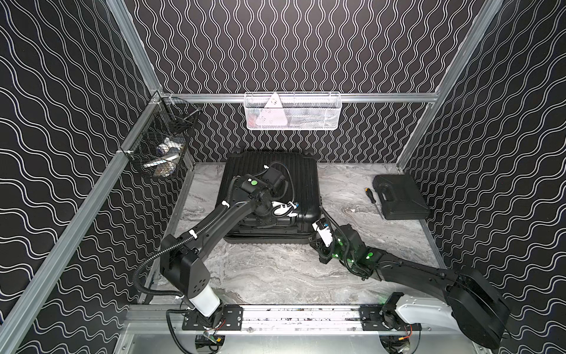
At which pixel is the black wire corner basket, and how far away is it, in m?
(157, 147), 0.856 m
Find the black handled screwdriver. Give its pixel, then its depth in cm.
(369, 193), 108.2 cm
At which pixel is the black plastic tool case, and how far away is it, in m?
(400, 196), 1.020 m
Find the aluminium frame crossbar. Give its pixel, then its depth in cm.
(166, 97), 92.8 cm
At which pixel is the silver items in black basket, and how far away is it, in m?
(168, 152), 0.872 m
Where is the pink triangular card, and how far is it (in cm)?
(273, 114), 88.5 cm
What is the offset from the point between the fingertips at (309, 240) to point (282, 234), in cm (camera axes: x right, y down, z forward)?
-10.3, -2.5, -0.6
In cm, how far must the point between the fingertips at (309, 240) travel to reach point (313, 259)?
11.0
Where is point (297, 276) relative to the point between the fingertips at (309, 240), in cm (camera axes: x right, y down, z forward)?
-4.6, 14.0, 1.5
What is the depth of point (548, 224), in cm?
54.0
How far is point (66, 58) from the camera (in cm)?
54.4
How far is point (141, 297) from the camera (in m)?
0.842
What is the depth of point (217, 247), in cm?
92.3
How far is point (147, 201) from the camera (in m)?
0.880
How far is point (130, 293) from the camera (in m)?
0.779
